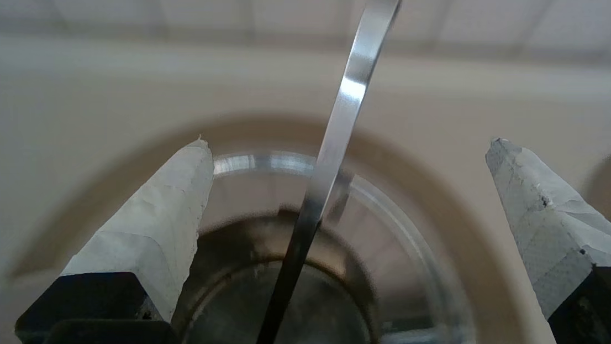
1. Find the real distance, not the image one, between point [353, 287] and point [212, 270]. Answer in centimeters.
8.7 centimeters
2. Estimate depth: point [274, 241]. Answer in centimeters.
23.3 centimeters
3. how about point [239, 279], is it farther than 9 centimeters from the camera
Yep
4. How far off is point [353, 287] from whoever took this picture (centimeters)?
22.0 centimeters
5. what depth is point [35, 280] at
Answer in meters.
0.209 meters
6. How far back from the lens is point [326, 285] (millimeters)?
220 millimeters
